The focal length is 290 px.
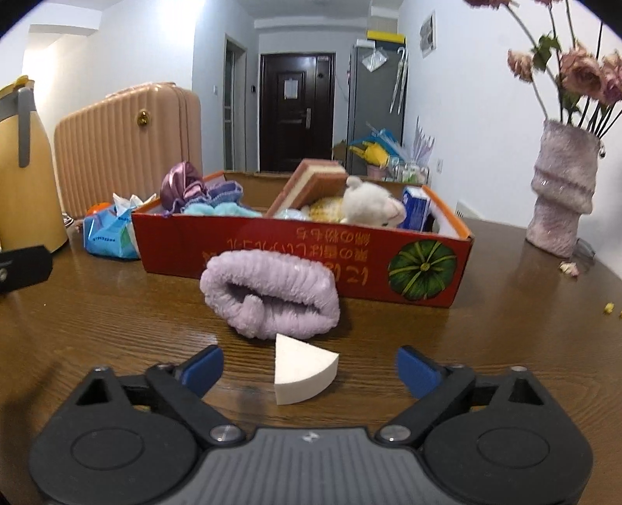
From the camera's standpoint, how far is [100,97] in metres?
1.992

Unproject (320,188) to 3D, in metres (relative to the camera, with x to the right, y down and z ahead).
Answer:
(0.009, -0.106, 0.322)

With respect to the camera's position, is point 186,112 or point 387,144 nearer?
point 186,112

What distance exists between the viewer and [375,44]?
2126 millimetres

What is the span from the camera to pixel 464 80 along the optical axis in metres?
1.066

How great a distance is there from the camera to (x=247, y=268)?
0.634 feet

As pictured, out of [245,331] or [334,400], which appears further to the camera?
[245,331]

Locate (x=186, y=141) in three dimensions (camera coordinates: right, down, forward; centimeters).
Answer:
(-21.6, -23.8, 42.3)

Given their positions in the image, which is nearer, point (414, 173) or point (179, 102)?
point (179, 102)

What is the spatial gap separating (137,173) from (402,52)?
2.915 m

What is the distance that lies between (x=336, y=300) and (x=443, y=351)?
92 millimetres

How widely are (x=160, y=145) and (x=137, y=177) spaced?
0.071 meters

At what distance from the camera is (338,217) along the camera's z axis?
323mm

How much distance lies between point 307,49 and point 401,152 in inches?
115.66

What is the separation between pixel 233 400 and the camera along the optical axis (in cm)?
16.0

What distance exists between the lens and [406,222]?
0.319m

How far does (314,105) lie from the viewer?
386.6 cm

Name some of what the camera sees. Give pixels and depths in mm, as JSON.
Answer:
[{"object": "lilac headband", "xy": [272, 297], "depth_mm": 208}, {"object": "white wedge-shaped sponge", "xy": [301, 369], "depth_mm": 157}]
